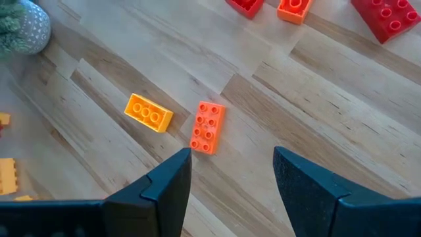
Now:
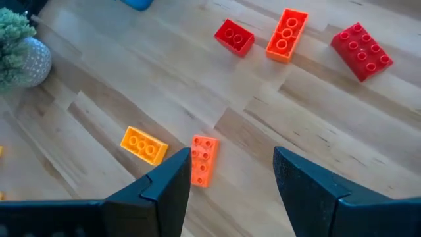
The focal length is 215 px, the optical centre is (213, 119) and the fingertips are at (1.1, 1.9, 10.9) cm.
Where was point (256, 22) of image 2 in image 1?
out of view
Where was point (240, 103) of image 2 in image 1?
[248, 69]
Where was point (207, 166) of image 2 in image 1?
[213, 133]
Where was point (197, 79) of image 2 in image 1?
[203, 44]
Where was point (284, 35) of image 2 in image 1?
out of view
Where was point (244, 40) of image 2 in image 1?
out of view
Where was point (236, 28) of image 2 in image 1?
out of view
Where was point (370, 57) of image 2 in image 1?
[395, 14]
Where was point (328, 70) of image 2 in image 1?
[345, 30]
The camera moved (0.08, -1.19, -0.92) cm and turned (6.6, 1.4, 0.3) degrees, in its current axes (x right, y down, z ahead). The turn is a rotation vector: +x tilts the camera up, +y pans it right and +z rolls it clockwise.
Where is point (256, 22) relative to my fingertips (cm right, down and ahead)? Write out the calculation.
In image 1: out of view, so can't triangulate
Depth: about 31.4 cm
Right of the camera: about 6.2 cm
Down from the camera: about -14.3 cm
Offset = (right, down, depth) - fingertips = (6.2, -14.3, 31.4) - (1.1, 1.9, 10.9) = (5.1, -16.2, 20.5) cm
Between the fingers? no
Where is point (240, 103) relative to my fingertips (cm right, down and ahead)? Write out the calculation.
In image 1: (248, 69)
Lens distortion: small
Without the rotation = (248, 69) rotated by (-6.6, -1.4, -0.3) degrees = (242, 95)
Parallax in y = 95 - 103 = -8 px, too small to triangulate
Depth: about 29.9 cm
Right of the camera = (x - centre x) * depth / focal length = (240 - 213) * 29.9 / 215 = 3.8 cm
Down from the camera = (y - centre y) * depth / focal length = (103 - 119) * 29.9 / 215 = -2.2 cm
Offset = (right, down, depth) - fingertips = (3.8, -2.2, 29.9) - (1.1, 1.9, 10.9) = (2.7, -4.1, 19.0) cm
Between the fingers? no
